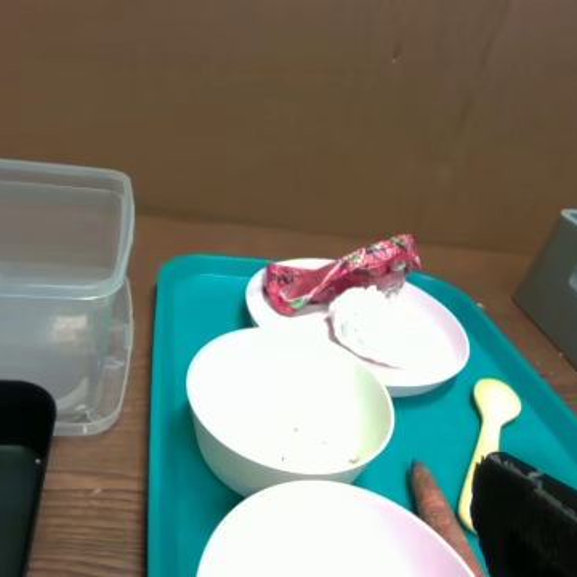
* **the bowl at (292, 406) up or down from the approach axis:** down
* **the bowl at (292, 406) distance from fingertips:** 9.8 inches
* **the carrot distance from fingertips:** 9.2 inches
